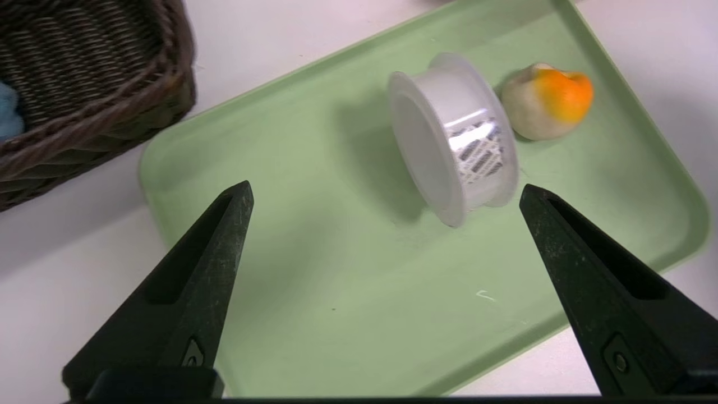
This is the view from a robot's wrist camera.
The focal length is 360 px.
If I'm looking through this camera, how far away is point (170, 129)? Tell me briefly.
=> 28.4 cm.
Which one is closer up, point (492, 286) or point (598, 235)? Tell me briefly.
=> That's point (598, 235).
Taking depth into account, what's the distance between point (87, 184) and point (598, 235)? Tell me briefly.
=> About 33.9 cm, straight-line.
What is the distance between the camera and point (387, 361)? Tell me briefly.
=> Around 26.3 cm.
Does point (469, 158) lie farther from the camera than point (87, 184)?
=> no
